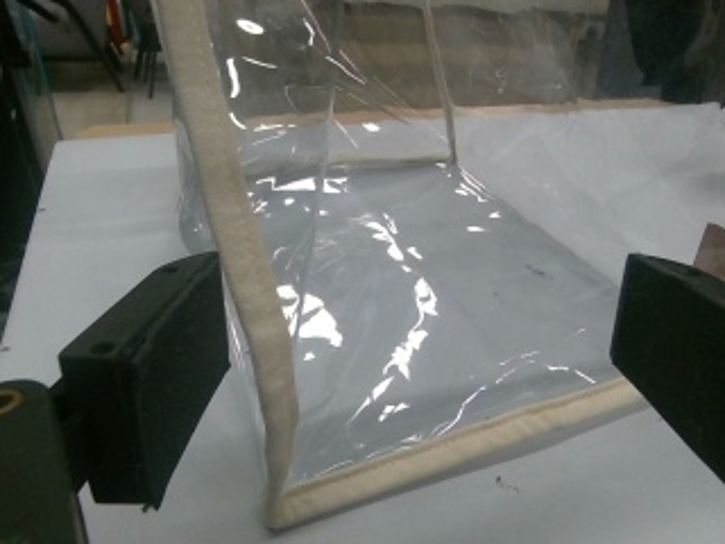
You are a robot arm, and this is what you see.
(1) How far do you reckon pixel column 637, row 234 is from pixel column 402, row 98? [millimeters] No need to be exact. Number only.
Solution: 202
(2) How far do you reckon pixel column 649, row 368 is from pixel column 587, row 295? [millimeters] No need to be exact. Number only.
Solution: 171
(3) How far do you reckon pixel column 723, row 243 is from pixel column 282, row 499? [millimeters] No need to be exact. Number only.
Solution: 198
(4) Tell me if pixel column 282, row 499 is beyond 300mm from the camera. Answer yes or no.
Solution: no
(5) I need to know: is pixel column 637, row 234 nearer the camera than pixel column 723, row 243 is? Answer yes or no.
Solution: no
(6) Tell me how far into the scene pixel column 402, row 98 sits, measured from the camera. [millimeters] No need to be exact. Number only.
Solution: 393
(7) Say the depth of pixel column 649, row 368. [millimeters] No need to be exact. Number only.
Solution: 96
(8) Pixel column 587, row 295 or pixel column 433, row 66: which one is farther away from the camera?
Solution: pixel column 433, row 66
